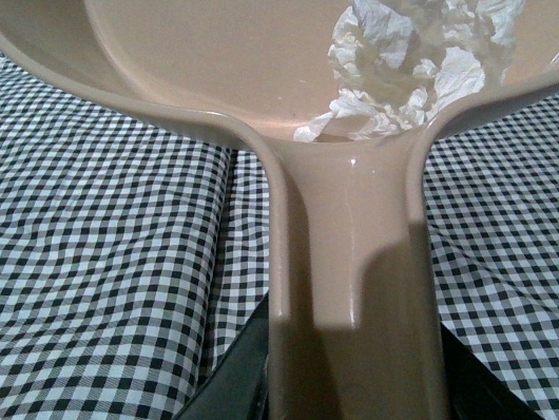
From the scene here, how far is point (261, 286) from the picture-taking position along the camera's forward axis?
20.85 inches

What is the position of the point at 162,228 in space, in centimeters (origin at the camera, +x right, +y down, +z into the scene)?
(-14.1, 2.2, 51.7)

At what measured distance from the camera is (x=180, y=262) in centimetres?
47.5

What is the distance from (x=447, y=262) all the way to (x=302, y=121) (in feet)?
1.433

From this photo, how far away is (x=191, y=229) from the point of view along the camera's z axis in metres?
0.518

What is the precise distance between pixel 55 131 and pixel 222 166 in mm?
270

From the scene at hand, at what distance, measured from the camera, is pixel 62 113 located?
0.701 metres

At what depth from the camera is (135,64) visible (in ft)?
0.551

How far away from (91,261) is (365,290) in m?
0.478

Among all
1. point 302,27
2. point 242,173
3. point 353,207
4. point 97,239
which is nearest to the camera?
point 353,207

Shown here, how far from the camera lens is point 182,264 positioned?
475 mm

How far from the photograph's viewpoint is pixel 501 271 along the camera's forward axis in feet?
1.672

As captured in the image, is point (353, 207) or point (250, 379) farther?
point (353, 207)

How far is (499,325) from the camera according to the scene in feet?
1.490

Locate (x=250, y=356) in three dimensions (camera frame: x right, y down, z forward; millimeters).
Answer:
(-5, 25, 73)

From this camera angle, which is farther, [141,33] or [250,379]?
[141,33]

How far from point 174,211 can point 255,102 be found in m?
0.403
